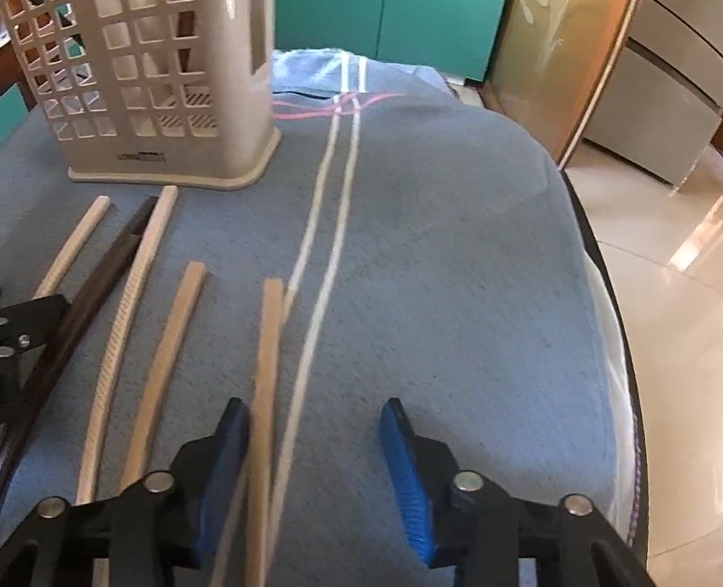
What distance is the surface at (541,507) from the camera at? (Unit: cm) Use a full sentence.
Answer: In camera coordinates, the surface at (541,507) has a depth of 7.2cm.
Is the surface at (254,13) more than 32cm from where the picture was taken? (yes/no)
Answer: No.
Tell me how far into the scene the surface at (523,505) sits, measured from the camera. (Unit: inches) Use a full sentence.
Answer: The camera sees the surface at (523,505) at a depth of 2.9in.
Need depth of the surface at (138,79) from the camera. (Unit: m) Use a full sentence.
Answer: The surface at (138,79) is at a depth of 0.131m.
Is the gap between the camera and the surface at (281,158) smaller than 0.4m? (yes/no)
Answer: Yes.
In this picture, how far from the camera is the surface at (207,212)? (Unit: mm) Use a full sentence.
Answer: From the lens, the surface at (207,212) is about 171mm away.
